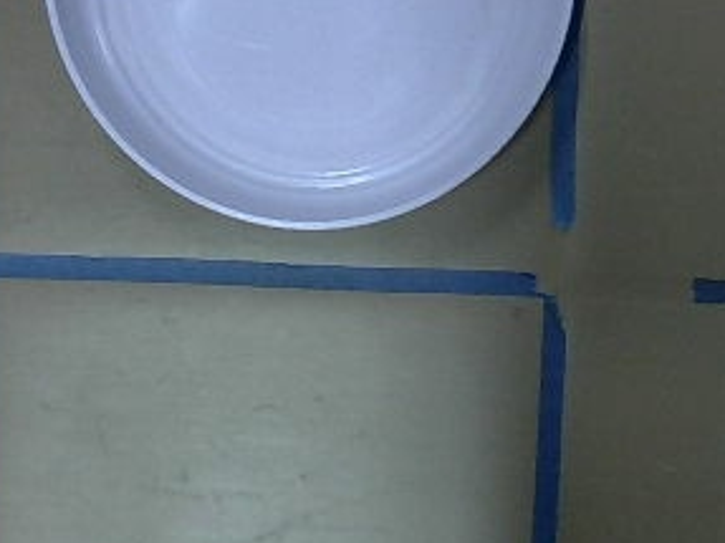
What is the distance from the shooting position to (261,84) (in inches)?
18.56

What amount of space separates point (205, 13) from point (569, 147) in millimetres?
153

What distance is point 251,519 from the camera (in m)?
0.490

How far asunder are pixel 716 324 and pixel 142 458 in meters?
0.244

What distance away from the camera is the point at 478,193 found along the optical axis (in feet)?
1.554

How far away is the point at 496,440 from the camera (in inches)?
18.90

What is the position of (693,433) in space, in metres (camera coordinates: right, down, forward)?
(0.137, 0.067, 0.473)

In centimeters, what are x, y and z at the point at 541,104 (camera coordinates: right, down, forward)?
(7.2, -6.7, 46.9)

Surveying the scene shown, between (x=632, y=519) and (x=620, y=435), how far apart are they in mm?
36

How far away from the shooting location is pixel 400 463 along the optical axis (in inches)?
19.05

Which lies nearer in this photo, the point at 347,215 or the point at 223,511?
the point at 347,215

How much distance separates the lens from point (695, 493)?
475 mm

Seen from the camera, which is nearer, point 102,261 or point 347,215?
point 347,215

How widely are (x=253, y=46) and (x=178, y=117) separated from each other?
4.1cm

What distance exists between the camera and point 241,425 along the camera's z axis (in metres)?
0.488

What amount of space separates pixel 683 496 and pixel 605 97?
0.552 feet

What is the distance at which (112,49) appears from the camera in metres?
0.468

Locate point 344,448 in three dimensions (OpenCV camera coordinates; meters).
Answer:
(-0.007, 0.074, 0.485)

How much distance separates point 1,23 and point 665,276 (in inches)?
11.21

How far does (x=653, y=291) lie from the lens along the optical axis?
47.1 cm
